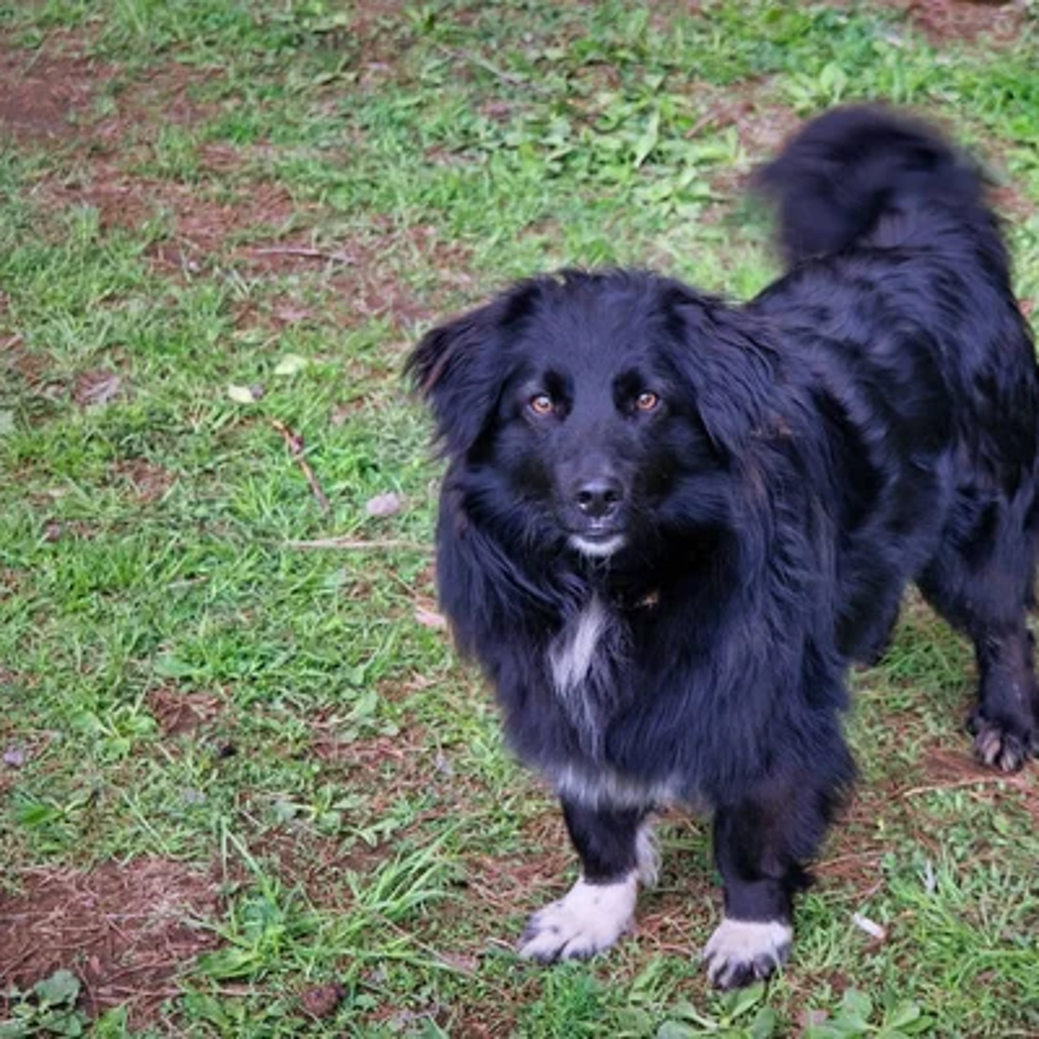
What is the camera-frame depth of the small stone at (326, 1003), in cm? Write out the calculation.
Opposite edges: (300, 996), (346, 996)
Physical size parallel to the image plane ≈ 9.2 cm
Size in pixels = 346 - 300 = 46 px
Focal length ≈ 1680 px
Distance = focal length · physical size / size in pixels = 1680 · 9.2 / 46 = 336.0 cm
